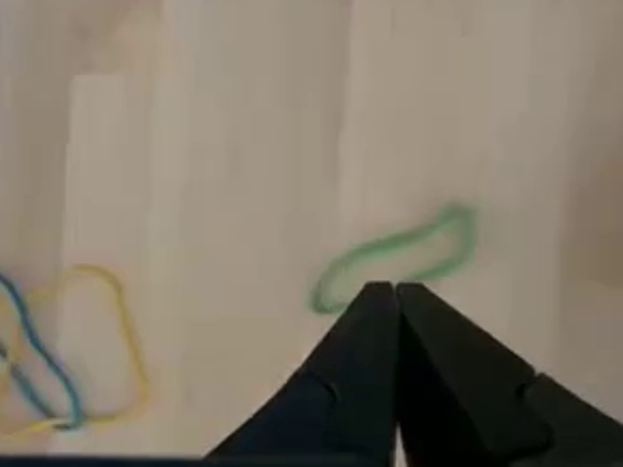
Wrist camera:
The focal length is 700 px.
Question: Camera distance of the spot at 596,307? A rough figure will do. Reply in plain English.
Answer: The spot at 596,307 is at a depth of 269 millimeters.

Question: What's the distance from my viewpoint to the spot at 202,380? A rough figure will do. Reply in plain English.
Answer: Judging by eye, the spot at 202,380 is 328 millimeters from the camera.

Question: Compare the depth of the spot at 264,67 and the spot at 61,420; which is closer to the camera? Reply in plain English.
Answer: Comparing the spot at 264,67 with the spot at 61,420, the nearer to the camera is the spot at 264,67.

Question: How far back from the lens is the spot at 463,303? A rough figure will do. Reply in plain English.
Answer: The z-distance from the camera to the spot at 463,303 is 286 millimeters.

Question: Guess how far the spot at 382,116 is from the lens. A rough figure will do. Reply in plain English.
Answer: The spot at 382,116 is at a depth of 290 millimeters.

